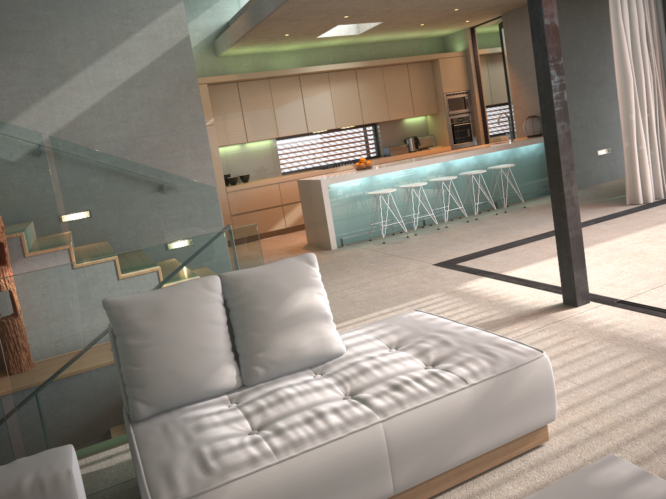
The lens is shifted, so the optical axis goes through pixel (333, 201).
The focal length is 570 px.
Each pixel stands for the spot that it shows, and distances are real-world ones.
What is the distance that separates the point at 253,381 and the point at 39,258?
294 cm

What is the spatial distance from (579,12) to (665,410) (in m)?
7.81

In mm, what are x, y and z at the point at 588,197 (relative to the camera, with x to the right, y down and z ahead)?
(3593, -58, 8090)

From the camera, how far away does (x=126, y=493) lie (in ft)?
8.22

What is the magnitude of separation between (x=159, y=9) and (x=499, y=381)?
5536mm

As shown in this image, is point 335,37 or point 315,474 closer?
point 315,474

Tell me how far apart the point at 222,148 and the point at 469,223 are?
13.7 feet

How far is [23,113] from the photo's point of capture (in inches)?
226

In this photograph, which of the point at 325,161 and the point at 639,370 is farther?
the point at 325,161

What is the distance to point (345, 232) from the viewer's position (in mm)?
7479

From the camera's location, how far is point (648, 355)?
3.01m

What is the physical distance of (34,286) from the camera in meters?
2.76

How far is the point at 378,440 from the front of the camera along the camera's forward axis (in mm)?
1979

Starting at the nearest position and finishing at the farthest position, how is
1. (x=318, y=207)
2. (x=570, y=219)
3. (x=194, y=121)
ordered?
1. (x=570, y=219)
2. (x=194, y=121)
3. (x=318, y=207)

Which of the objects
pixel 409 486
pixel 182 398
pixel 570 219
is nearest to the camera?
pixel 409 486

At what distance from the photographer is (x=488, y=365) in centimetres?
226

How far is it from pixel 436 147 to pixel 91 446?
8388 millimetres

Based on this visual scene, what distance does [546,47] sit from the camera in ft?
12.1

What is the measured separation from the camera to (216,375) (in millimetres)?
2386

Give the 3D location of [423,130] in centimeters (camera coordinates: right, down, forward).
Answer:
(172, -135, 1089)

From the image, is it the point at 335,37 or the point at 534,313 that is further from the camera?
the point at 335,37

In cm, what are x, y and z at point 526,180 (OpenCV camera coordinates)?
(294, -32, 875)

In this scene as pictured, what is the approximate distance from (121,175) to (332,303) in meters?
2.10
